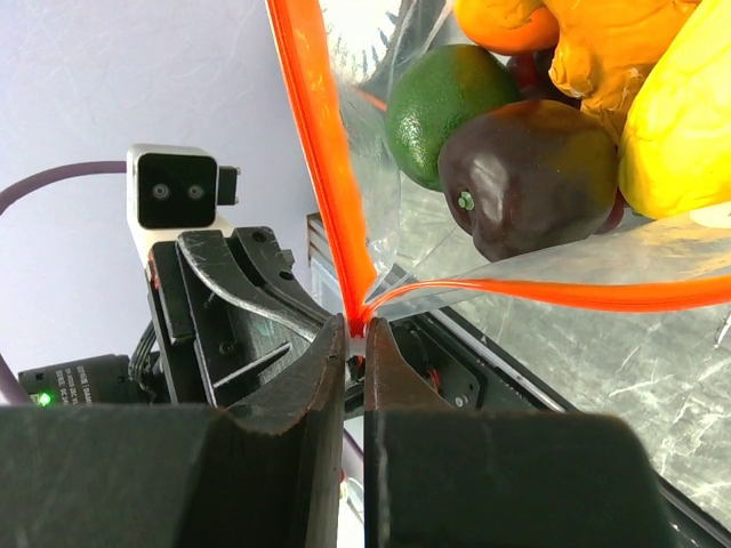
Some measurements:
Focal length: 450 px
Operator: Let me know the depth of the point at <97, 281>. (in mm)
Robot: 598 mm
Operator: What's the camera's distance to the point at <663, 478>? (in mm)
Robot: 297 mm
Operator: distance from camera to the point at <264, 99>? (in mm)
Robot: 581 mm
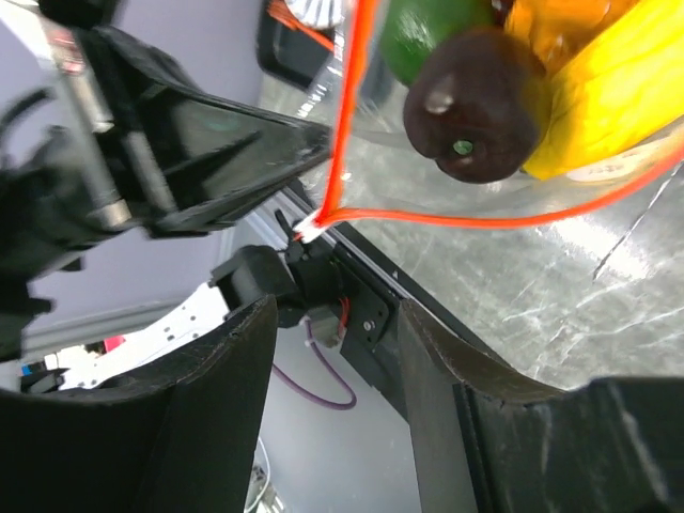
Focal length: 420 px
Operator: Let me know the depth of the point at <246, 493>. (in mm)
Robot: 109 mm
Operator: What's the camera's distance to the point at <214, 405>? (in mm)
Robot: 83 mm
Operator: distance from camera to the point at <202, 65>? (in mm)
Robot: 572 mm
